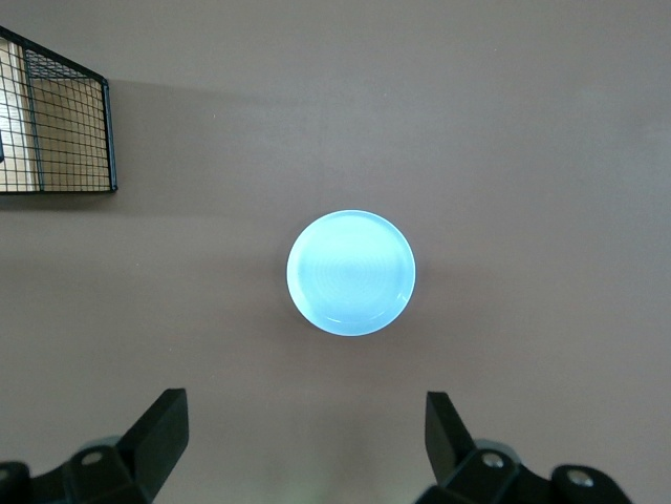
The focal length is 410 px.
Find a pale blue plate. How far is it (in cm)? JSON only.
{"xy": [350, 267], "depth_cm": 59.6}
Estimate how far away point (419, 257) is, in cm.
59.5
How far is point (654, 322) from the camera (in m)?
0.608
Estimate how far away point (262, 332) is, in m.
0.617
